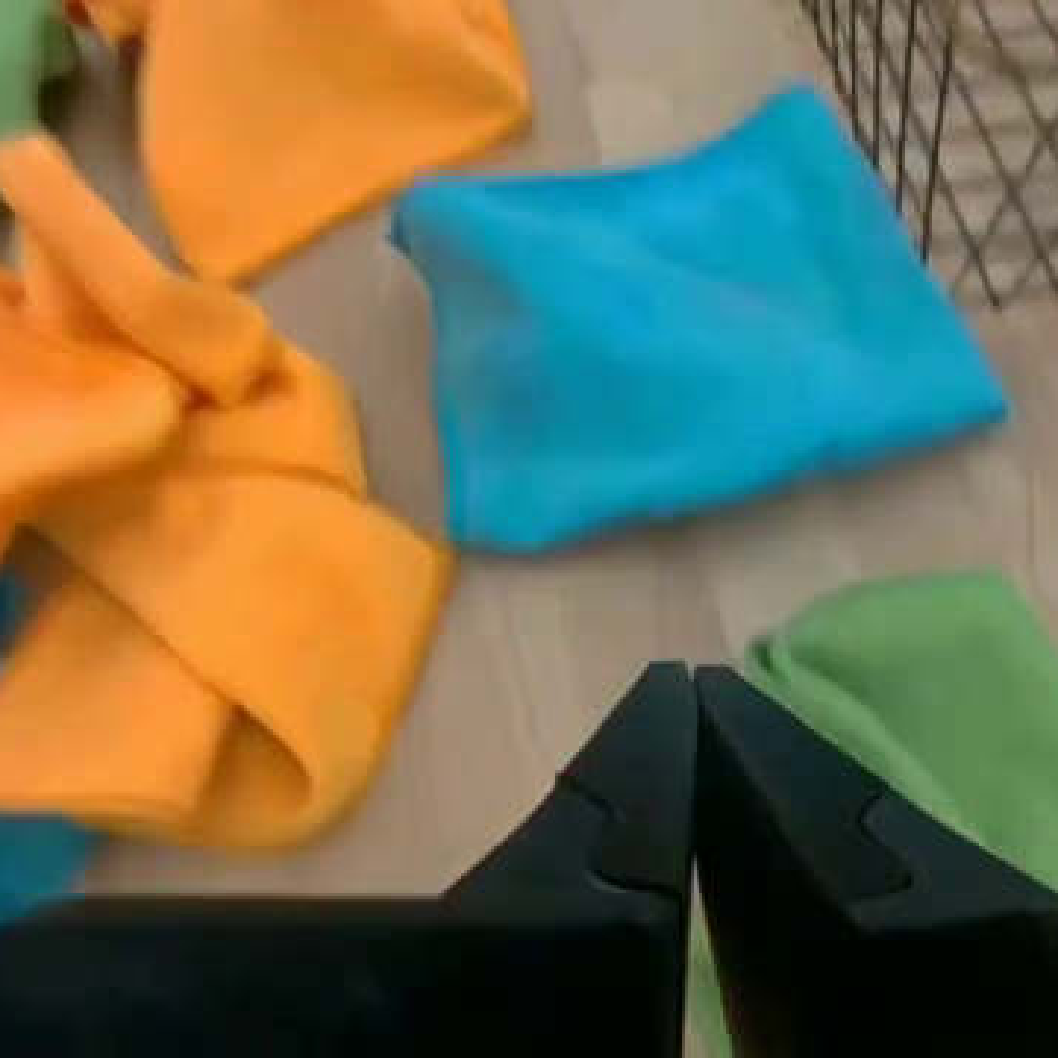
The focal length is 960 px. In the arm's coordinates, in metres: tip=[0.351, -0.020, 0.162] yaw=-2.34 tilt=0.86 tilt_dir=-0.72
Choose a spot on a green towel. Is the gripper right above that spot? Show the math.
Green towel: at (912, 665)
Where the gripper would land: (686, 904)
Gap right in the picture ≈ 0.061 m
Gap up in the picture ≈ 0.055 m
Picture right, in the arm's axes = (cos(yaw), sin(yaw)) = (cos(-2.34), sin(-2.34)) = (-0.696, -0.718)
Picture up, in the arm's axes = (-sin(yaw), cos(yaw)) = (0.718, -0.696)
Move = gap right × picture right + gap up × picture up = 0.061 × (-0.696, -0.718) + 0.055 × (0.718, -0.696) = (-0.003, -0.082) m
Target = tip + move = (0.351, -0.020) + (-0.003, -0.082) = (0.348, -0.102) m
Distance to move = √((-0.003)² + (-0.082)²) = 0.082 m
Lined up (within 0.02 m)? 0.082 ≥ 0.02, so no
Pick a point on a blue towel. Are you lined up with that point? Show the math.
Blue towel: at (703, 336)
Where the gripper would land: (686, 904)
Gap right in the picture ≈ 0.011 m
Gap up in the picture ≈ 0.158 m
Picture right, in the arm's axes = (cos(yaw), sin(yaw)) = (cos(-2.34), sin(-2.34)) = (-0.696, -0.718)
Picture up, in the arm's axes = (-sin(yaw), cos(yaw)) = (0.718, -0.696)
Move = gap right × picture right + gap up × picture up = 0.011 × (-0.696, -0.718) + 0.158 × (0.718, -0.696) = (0.106, -0.118) m
Target = tip + move = (0.351, -0.020) + (0.106, -0.118) = (0.457, -0.138) m
Distance to move = √(0.106² + (-0.118)²) = 0.159 m
Lined up (within 0.02 m)? 0.159 ≥ 0.02, so no
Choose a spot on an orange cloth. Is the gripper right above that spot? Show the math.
Orange cloth: at (136, 427)
Where the gripper would land: (686, 904)
Gap right in the picture ≈ -0.152 m
Gap up in the picture ≈ 0.121 m
Picture right, in the arm's axes = (cos(yaw), sin(yaw)) = (cos(-2.34), sin(-2.34)) = (-0.696, -0.718)
Picture up, in the arm's axes = (-sin(yaw), cos(yaw)) = (0.718, -0.696)
Move = gap right × picture right + gap up × picture up = -0.152 × (-0.696, -0.718) + 0.121 × (0.718, -0.696) = (0.193, 0.025) m
Target = tip + move = (0.351, -0.020) + (0.193, 0.025) = (0.544, 0.005) m
Distance to move = √(0.193² + 0.025²) = 0.195 m
Lined up (within 0.02 m)? 0.195 ≥ 0.02, so no
